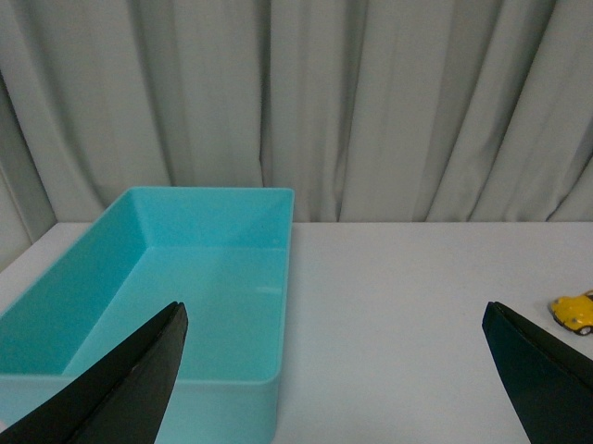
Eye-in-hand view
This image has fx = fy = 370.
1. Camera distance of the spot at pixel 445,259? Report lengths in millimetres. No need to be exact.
Looks like 566 mm.
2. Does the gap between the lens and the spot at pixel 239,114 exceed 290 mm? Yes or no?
yes
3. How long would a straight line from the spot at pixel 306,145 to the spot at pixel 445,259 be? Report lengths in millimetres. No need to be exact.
roughly 274 mm
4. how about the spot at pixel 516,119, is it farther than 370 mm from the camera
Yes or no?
yes
